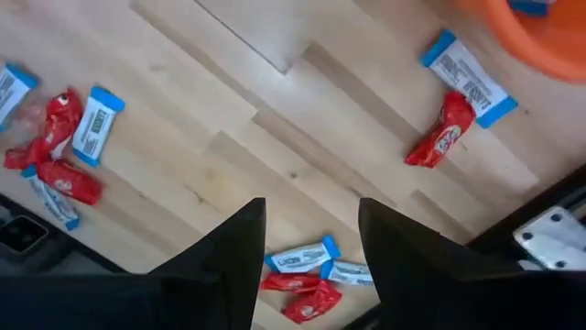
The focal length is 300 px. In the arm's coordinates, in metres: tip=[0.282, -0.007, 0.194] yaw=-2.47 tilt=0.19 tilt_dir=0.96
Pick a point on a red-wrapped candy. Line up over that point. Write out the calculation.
Red-wrapped candy: at (456, 117)
Going straight down, the gripper lands at: (341, 100)
Gap right in the picture ≈ 0.104 m
Gap up in the picture ≈ -0.009 m
Picture right, in the arm's axes = (cos(yaw), sin(yaw)) = (cos(-2.47), sin(-2.47)) = (-0.783, -0.622)
Picture up, in the arm's axes = (-sin(yaw), cos(yaw)) = (0.622, -0.783)
Move = gap right × picture right + gap up × picture up = 0.104 × (-0.783, -0.622) + (-0.009) × (0.622, -0.783) = (-0.087, -0.058) m
Target = tip + move = (0.282, -0.007) + (-0.087, -0.058) = (0.195, -0.065) m
Distance to move = √((-0.087)² + (-0.058)²) = 0.105 m
Already lined up (within 0.02 m)? 0.105 ≥ 0.02, so no
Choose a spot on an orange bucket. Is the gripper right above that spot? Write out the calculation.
Orange bucket: at (526, 39)
Going straight down, the gripper lands at: (341, 100)
Gap right in the picture ≈ 0.087 m
Gap up in the picture ≈ 0.058 m
Picture right, in the arm's axes = (cos(yaw), sin(yaw)) = (cos(-2.47), sin(-2.47)) = (-0.783, -0.622)
Picture up, in the arm's axes = (-sin(yaw), cos(yaw)) = (0.622, -0.783)
Move = gap right × picture right + gap up × picture up = 0.087 × (-0.783, -0.622) + 0.058 × (0.622, -0.783) = (-0.032, -0.100) m
Target = tip + move = (0.282, -0.007) + (-0.032, -0.100) = (0.250, -0.107) m
Distance to move = √((-0.032)² + (-0.100)²) = 0.105 m
Lined up (within 0.02 m)? 0.105 ≥ 0.02, so no
